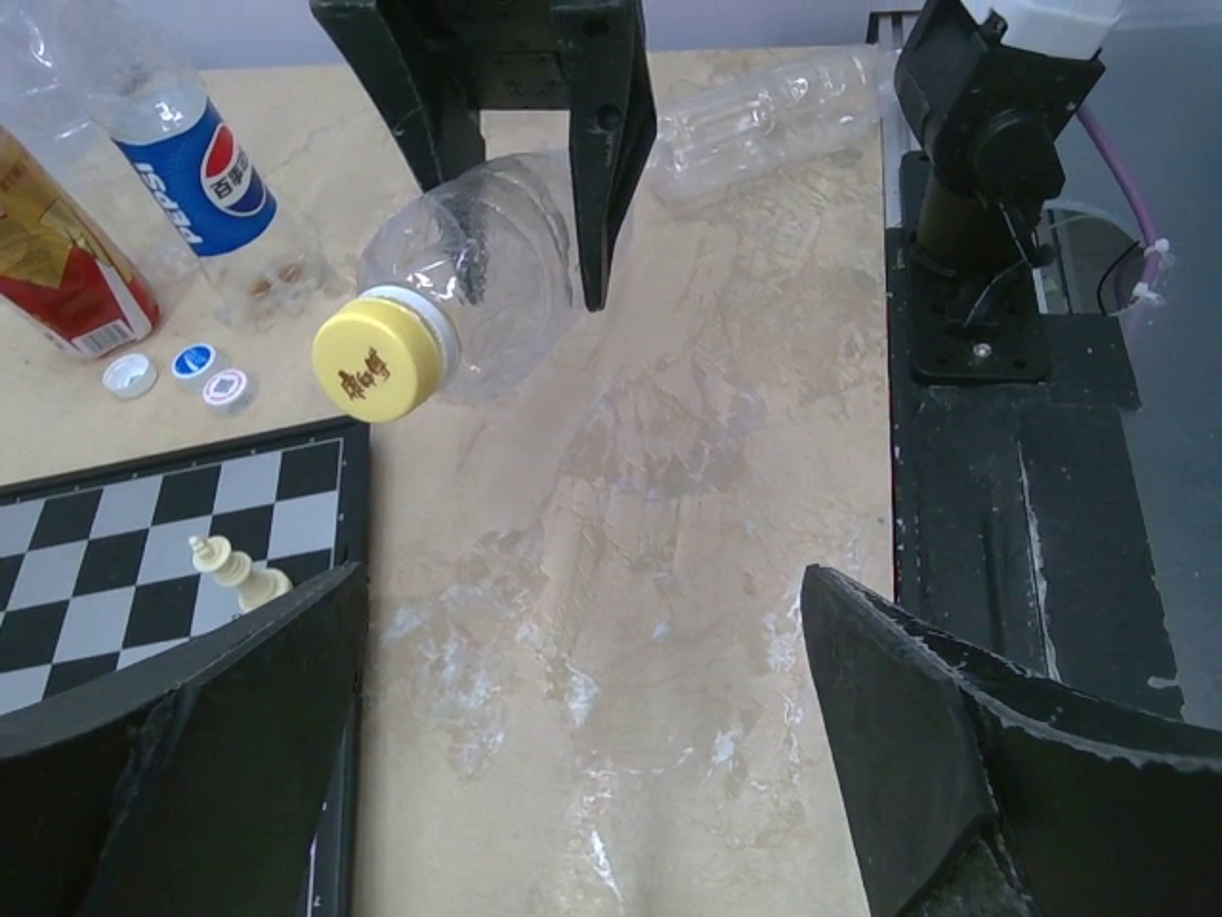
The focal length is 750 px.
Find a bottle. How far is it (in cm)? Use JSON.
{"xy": [468, 281], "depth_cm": 20.3}
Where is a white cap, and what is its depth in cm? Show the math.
Location: (128, 377)
Opposite edges: (113, 394), (148, 358)
Size in the image = √((148 - 113)² + (394 - 358)²) = 50 px
True size ≈ 3.1 cm
Distance from the camera = focal length × true size / size in the image = 750 × 3.1 / 50 = 46.5 cm
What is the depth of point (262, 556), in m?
0.383
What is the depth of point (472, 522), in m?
0.403
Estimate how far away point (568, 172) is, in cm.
28.5
